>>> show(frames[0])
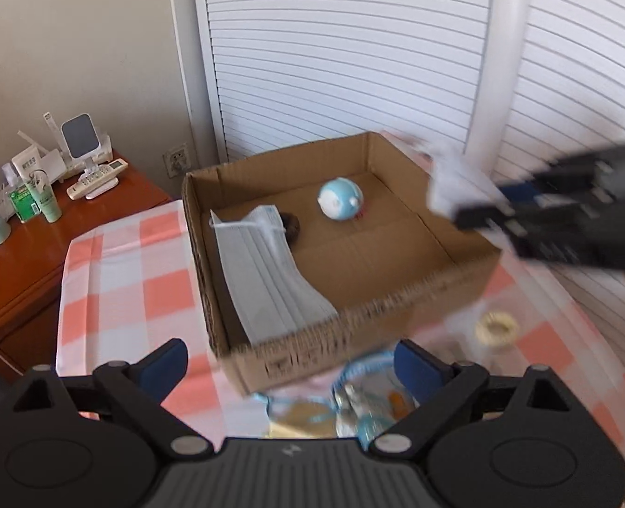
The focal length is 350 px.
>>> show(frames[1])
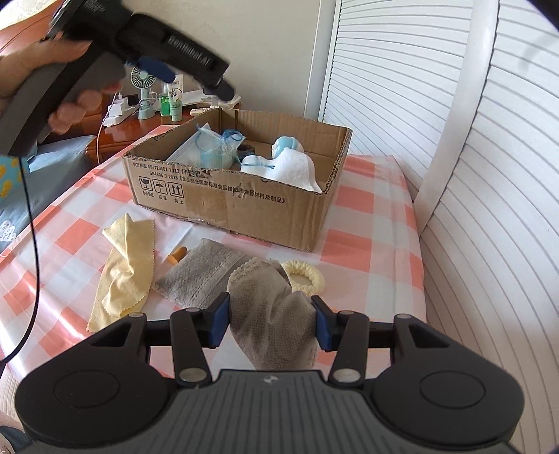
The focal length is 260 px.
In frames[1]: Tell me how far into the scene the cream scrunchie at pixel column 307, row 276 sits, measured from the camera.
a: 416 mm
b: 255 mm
b
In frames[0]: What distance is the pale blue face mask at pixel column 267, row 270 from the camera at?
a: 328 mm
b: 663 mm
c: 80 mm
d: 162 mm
a
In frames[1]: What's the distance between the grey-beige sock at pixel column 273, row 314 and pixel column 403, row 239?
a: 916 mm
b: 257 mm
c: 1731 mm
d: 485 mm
b
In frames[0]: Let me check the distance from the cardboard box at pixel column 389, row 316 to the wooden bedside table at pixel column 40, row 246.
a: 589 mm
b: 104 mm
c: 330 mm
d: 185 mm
a
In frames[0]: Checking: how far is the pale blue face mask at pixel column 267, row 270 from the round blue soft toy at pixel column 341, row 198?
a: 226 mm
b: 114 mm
b
